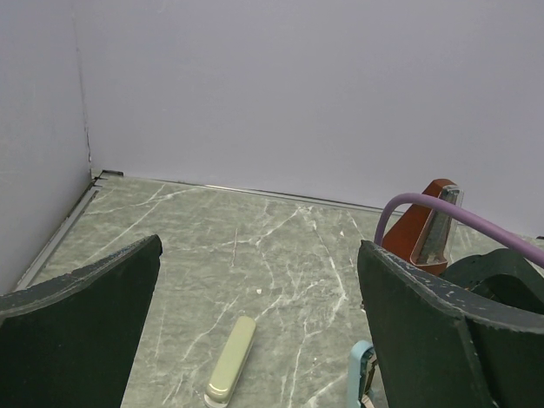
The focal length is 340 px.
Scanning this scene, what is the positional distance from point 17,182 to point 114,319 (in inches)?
19.64

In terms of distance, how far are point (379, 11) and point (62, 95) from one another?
0.570m

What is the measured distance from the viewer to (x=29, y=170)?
20.11 inches

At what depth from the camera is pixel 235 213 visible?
706 mm

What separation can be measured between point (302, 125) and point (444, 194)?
0.311 meters

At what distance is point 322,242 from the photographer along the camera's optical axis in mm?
682

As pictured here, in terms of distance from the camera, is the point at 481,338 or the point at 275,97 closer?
the point at 481,338

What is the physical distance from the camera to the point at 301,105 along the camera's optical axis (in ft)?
2.259

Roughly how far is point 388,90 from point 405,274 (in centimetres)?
65.5

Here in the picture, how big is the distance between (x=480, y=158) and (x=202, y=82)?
631mm

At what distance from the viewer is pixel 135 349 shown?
0.124 metres

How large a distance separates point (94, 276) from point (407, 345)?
3.56 inches

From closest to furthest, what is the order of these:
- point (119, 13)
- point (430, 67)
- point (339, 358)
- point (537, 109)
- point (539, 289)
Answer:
point (539, 289) → point (339, 358) → point (119, 13) → point (430, 67) → point (537, 109)

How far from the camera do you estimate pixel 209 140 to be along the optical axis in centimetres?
72.4

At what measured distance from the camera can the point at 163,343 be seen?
44.4 cm

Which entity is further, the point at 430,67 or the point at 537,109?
the point at 537,109

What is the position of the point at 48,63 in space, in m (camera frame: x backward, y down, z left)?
(-0.523, -0.218, 0.348)

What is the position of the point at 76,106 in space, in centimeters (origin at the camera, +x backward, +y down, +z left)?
(-63.4, -18.4, 36.7)

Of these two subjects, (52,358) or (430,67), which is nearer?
(52,358)

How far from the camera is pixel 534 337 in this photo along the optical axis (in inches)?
1.93

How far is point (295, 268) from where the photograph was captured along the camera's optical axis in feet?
1.989

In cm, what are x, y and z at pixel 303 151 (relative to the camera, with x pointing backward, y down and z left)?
(-74.6, -11.5, -6.9)

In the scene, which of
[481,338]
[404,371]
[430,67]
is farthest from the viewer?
[430,67]
